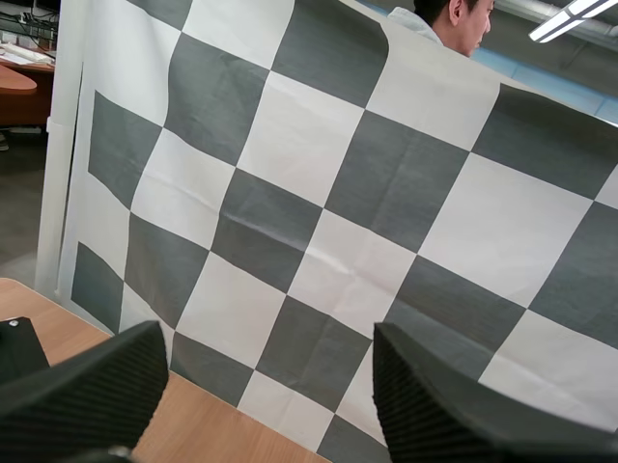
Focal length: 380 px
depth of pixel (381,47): 50.7 centimeters
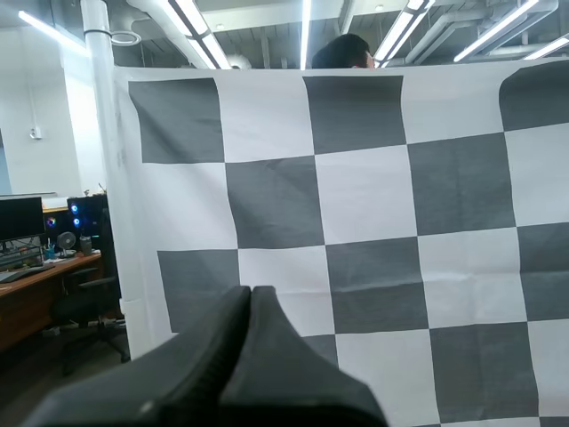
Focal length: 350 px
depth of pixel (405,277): 58.4 centimeters
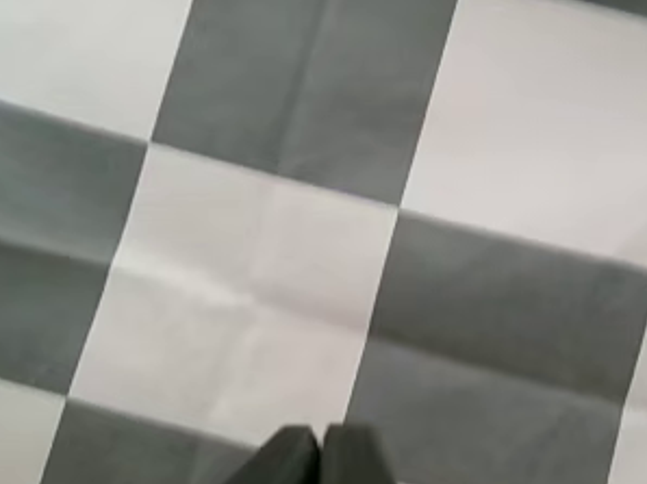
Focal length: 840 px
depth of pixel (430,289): 49.4 centimeters
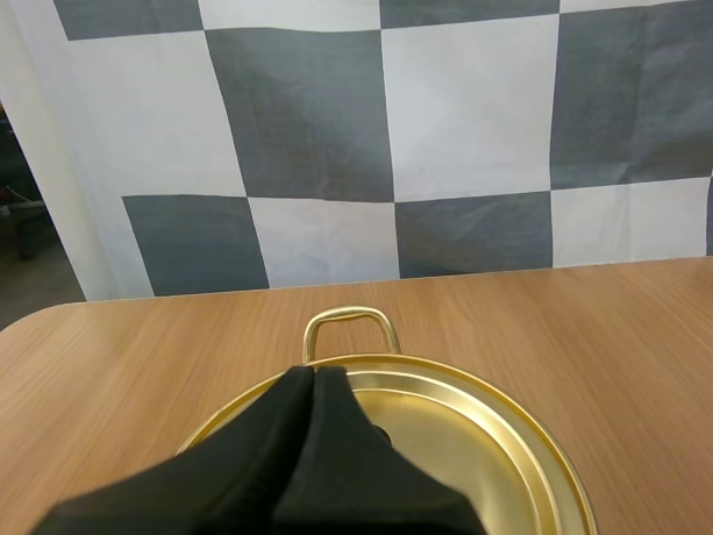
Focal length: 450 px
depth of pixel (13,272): 241.2 centimeters
